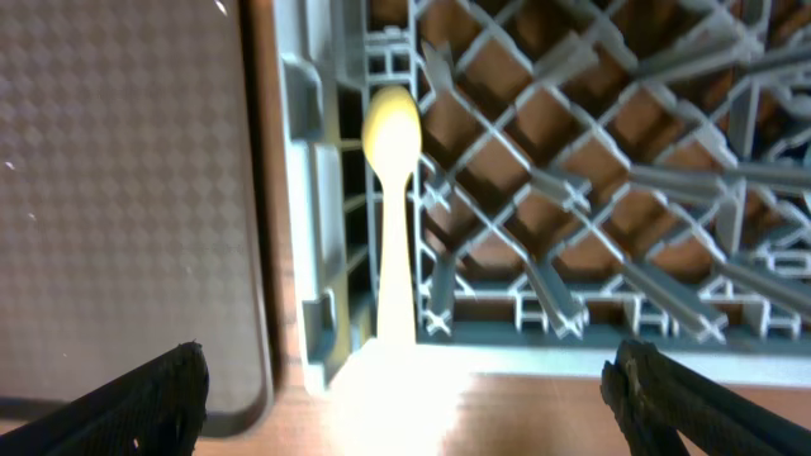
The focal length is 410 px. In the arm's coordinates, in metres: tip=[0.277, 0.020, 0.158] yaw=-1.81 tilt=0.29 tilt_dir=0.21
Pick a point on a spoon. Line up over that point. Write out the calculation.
Spoon: at (393, 134)
Spot straight below the gripper: (437, 237)
Gap right in the image ≈ -0.024 m
Gap up in the image ≈ 0.062 m
Image right, in the arm's axes = (cos(yaw), sin(yaw)) = (cos(-1.81), sin(-1.81)) = (-0.237, -0.972)
Image up, in the arm's axes = (-sin(yaw), cos(yaw)) = (0.972, -0.237)
Move = gap right × image right + gap up × image up = -0.024 × (-0.237, -0.972) + 0.062 × (0.972, -0.237) = (0.066, 0.009) m
Target = tip + move = (0.277, 0.020) + (0.066, 0.009) = (0.343, 0.029) m
Distance to move = √(0.066² + 0.009²) = 0.067 m
Lined up to begin with (within 0.02 m)? 0.067 ≥ 0.02, so no
